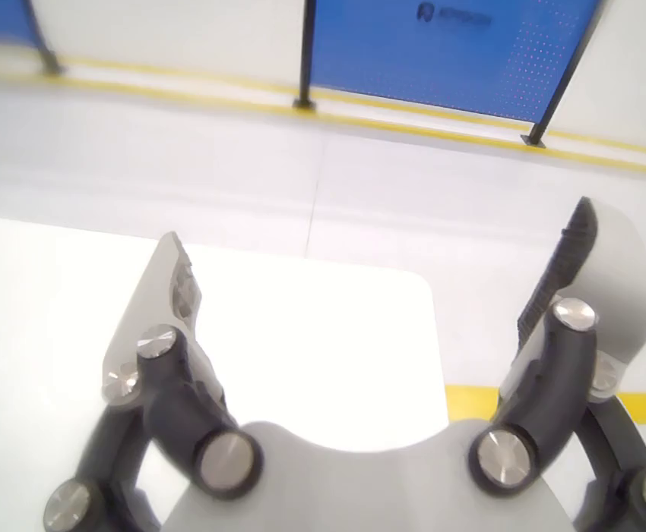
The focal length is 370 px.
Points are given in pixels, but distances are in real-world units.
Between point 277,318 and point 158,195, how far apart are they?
48.99 inches

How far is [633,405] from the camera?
1.00 meters

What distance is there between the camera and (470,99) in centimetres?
192.0

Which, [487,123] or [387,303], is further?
[487,123]

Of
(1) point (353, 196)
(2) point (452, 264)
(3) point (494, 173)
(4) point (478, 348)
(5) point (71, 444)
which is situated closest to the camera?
(5) point (71, 444)

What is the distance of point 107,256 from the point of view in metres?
0.48

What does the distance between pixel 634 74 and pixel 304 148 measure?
195.6cm

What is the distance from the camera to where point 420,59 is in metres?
1.79

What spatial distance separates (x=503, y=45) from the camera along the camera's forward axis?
65.96 inches

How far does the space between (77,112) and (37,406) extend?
1.91 m

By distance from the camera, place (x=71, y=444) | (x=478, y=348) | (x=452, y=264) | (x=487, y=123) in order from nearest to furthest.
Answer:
1. (x=71, y=444)
2. (x=478, y=348)
3. (x=452, y=264)
4. (x=487, y=123)

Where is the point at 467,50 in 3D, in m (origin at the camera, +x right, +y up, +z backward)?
(0.764, 1.154, -1.718)

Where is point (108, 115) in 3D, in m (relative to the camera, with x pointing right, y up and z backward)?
(-1.034, 0.723, -1.799)

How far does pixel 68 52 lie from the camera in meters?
2.00

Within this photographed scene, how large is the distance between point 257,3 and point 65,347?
1.88m

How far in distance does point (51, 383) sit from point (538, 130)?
2.44 meters

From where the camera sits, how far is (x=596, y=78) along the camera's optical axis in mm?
1737

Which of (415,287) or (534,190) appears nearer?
(415,287)

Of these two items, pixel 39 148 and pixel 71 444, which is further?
pixel 39 148

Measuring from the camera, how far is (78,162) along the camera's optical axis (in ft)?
5.20

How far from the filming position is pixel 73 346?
1.344ft

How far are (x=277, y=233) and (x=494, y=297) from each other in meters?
0.81

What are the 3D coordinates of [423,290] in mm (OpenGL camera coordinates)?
(134, -32, -483)
